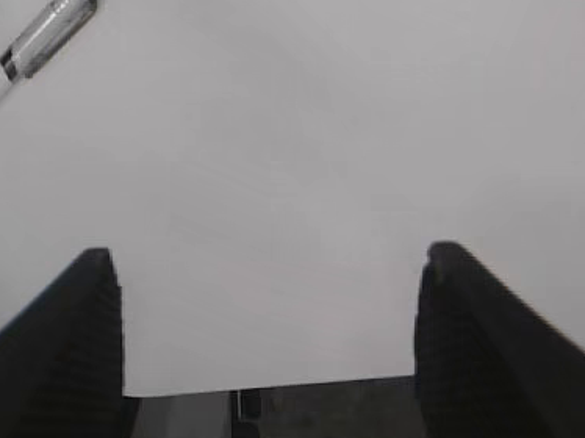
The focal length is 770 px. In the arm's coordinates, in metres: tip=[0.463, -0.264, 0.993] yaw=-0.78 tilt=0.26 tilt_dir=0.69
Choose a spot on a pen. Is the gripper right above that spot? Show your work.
Pen: at (71, 10)
Spot straight below the gripper: (243, 83)
Offset right in the image ≈ -0.069 m
Offset up in the image ≈ 0.031 m
Image right, in the arm's axes = (cos(yaw), sin(yaw)) = (cos(-0.78), sin(-0.78)) = (0.711, -0.703)
Image up, in the arm's axes = (-sin(yaw), cos(yaw)) = (0.703, 0.711)
Move = offset right × image right + offset up × image up = -0.069 × (0.711, -0.703) + 0.031 × (0.703, 0.711) = (-0.027, 0.071) m
Target = tip + move = (0.463, -0.264) + (-0.027, 0.071) = (0.436, -0.193) m
Length of the move = √((-0.027)² + 0.071²) = 0.076 m
Lined up (within 0.02 m)? 0.076 ≥ 0.02, so no
